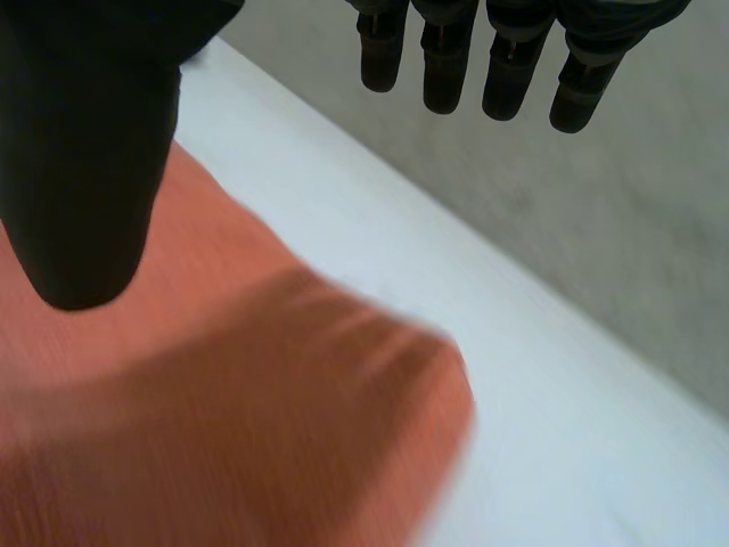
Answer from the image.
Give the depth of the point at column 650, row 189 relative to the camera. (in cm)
55 cm
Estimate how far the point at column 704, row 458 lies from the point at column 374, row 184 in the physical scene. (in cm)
44 cm
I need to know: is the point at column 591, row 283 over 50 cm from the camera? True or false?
true
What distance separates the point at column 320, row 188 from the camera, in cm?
45 cm
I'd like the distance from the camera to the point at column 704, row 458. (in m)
0.42 m
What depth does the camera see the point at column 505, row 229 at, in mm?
641 mm
